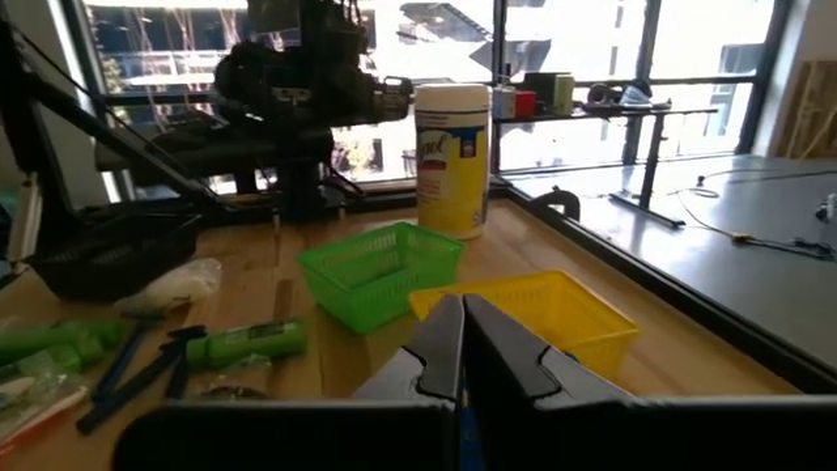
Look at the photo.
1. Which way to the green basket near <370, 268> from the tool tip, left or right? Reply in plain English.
Left for the green basket.
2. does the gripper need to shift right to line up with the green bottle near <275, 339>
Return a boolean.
false
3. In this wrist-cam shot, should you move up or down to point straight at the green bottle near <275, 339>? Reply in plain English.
The answer is down.
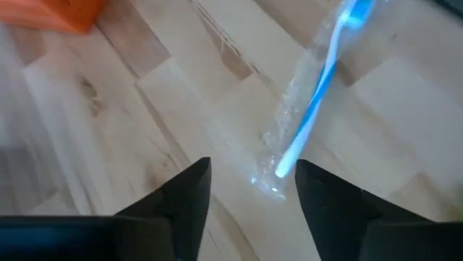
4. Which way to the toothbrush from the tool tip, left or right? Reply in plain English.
Right for the toothbrush.
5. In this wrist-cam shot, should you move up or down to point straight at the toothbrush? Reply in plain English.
The answer is up.
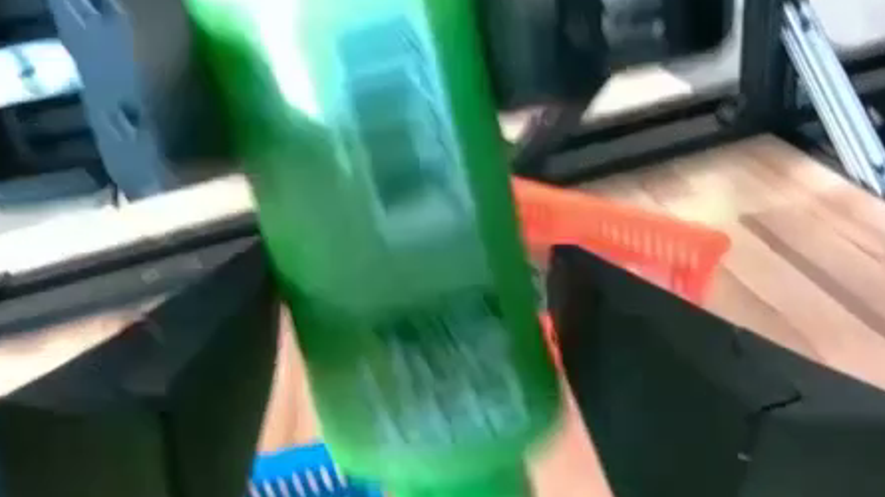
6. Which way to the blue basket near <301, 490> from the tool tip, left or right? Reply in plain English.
Left for the blue basket.
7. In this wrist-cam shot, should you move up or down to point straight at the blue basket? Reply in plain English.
The answer is down.
